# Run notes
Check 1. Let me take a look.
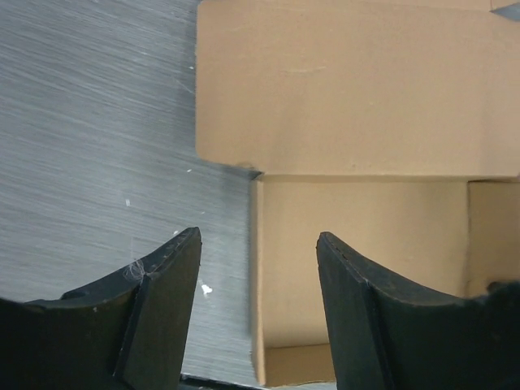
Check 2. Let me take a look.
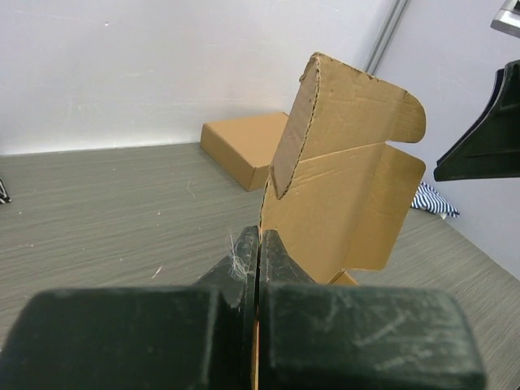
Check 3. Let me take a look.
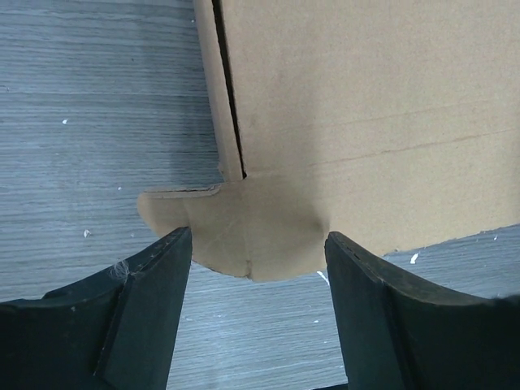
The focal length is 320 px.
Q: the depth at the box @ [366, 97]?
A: 140 millimetres
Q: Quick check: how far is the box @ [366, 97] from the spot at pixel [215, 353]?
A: 202 millimetres
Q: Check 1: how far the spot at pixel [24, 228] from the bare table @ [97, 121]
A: 127 millimetres
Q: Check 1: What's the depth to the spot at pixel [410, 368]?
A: 62 millimetres
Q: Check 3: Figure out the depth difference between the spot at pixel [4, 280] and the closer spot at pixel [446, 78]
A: 39 millimetres
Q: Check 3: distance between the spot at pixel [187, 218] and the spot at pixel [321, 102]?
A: 79 millimetres
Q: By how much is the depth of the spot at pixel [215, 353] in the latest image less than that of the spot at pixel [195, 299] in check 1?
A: 106 millimetres
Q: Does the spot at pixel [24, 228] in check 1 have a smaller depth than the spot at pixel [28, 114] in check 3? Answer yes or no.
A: no
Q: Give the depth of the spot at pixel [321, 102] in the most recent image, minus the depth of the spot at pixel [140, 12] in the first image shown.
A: -166 millimetres
